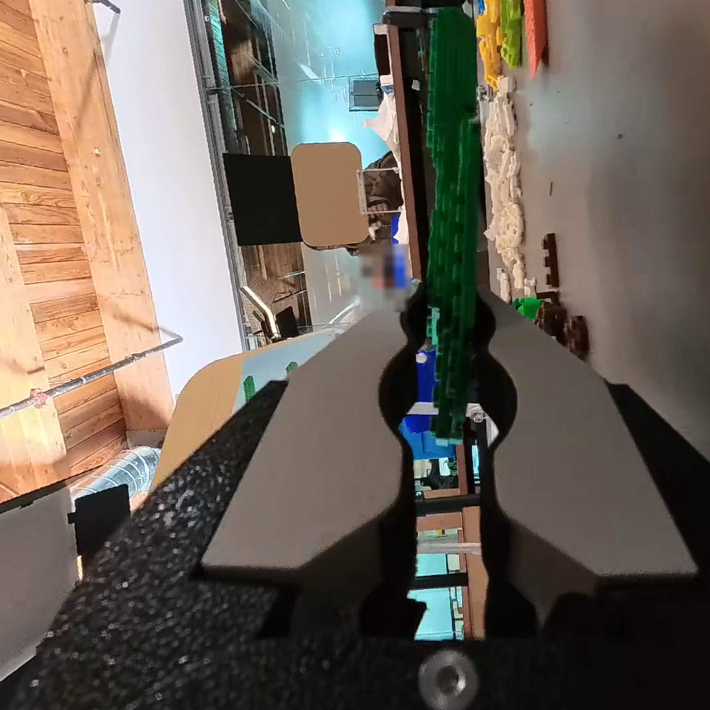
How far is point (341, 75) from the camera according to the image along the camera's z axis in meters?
3.810

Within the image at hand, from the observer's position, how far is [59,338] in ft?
12.851

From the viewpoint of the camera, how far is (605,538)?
0.063 metres

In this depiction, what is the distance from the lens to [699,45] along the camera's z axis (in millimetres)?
80

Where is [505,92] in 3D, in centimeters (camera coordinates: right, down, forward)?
(9.5, -16.1, 28.5)

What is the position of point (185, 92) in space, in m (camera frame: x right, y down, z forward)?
(-1.177, -1.969, 3.938)

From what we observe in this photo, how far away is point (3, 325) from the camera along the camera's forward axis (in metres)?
3.100

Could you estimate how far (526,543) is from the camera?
6.6cm

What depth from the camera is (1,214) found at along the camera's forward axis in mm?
3049

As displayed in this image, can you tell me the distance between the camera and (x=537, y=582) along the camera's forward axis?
0.067m

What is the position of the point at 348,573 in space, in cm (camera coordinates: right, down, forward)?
(0.1, 3.0, 7.0)

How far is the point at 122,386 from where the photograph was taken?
175.27 inches
